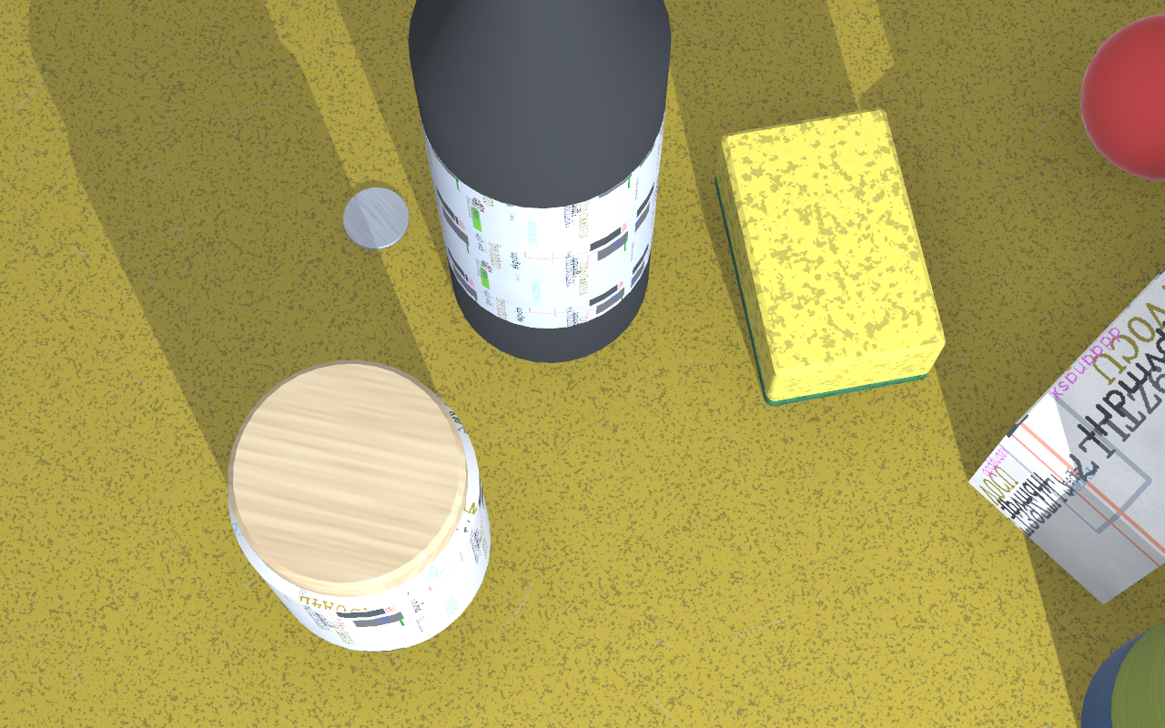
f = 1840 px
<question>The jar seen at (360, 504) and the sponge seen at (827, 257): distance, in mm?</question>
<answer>About 202 millimeters</answer>
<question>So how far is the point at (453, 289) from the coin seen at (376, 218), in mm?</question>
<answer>About 42 millimeters</answer>
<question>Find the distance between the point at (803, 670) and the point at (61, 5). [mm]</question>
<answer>About 395 millimeters</answer>
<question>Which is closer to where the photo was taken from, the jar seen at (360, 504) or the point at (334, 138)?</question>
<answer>The jar seen at (360, 504)</answer>
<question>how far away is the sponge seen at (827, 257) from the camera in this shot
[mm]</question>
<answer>About 666 millimeters</answer>
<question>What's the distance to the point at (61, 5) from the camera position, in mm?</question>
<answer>About 742 millimeters</answer>
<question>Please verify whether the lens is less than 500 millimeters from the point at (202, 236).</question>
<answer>No</answer>
